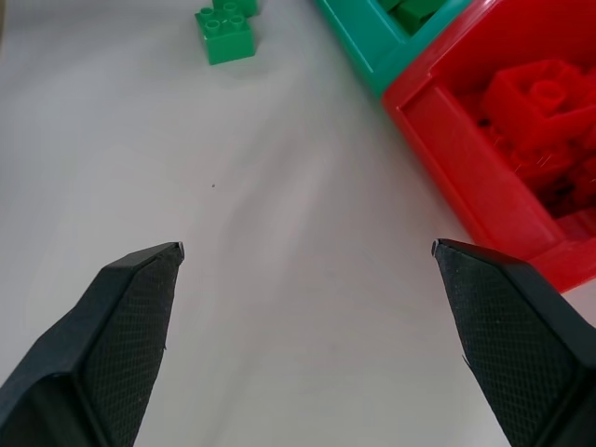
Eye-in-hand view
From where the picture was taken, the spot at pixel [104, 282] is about 0.07 m away.
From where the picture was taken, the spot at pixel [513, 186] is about 0.15 m away.
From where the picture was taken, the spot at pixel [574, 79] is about 0.16 m away.
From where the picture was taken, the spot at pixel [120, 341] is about 0.06 m away.
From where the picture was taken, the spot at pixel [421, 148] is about 0.18 m away.
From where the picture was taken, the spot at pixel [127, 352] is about 0.07 m away.
